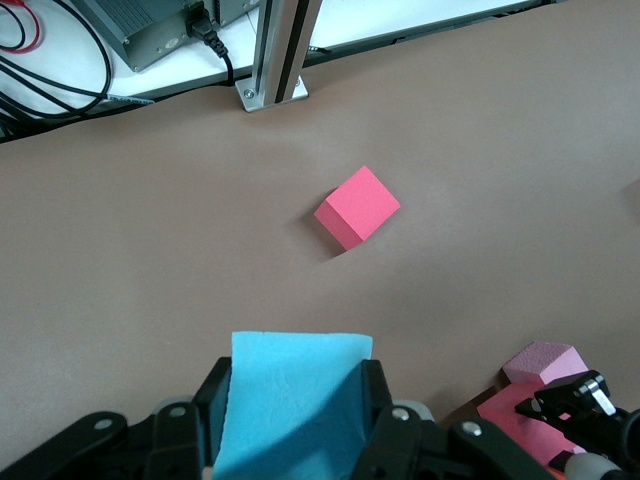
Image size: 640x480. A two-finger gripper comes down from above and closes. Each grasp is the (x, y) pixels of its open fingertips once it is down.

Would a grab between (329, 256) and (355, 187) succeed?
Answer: No

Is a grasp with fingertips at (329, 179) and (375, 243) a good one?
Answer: Yes

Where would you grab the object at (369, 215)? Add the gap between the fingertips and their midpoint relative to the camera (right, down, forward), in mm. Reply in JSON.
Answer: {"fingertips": [[335, 182], [377, 234]], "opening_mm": 74, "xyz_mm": [37, -40, 438]}

